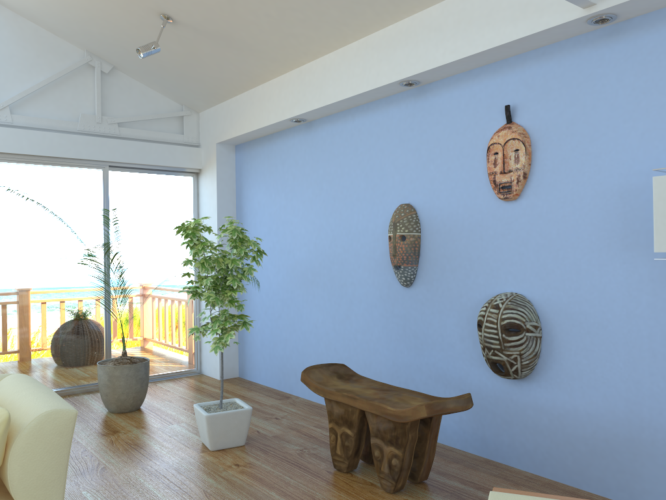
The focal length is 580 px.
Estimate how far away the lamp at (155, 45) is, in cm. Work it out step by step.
Opposite edges: (171, 17), (141, 58)
Actual span ≈ 36.1 cm
Span in the image = sqrt((171 - 141)^2 + (58 - 17)^2) = 51 px
Distance = focal length * actual span / span in the image = 580 * 36.1 / 51 = 410.5 cm
